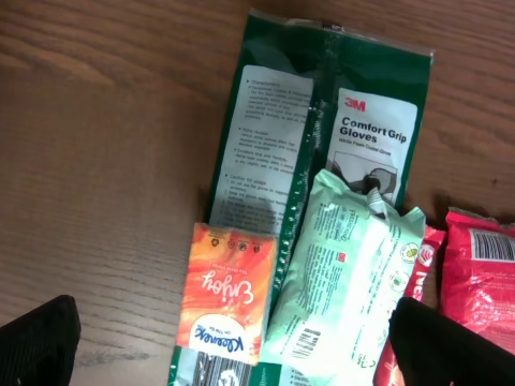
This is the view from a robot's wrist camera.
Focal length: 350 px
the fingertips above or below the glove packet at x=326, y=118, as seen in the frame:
below
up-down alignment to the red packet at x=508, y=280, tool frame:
down by 7.1cm
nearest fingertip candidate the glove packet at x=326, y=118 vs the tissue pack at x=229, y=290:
the tissue pack
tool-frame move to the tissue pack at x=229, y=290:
left by 0.1cm, down by 6.6cm and forward by 8.5cm
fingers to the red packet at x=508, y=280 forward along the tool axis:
10.0cm
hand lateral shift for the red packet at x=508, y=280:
right by 17.3cm
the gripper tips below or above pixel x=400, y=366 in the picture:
above
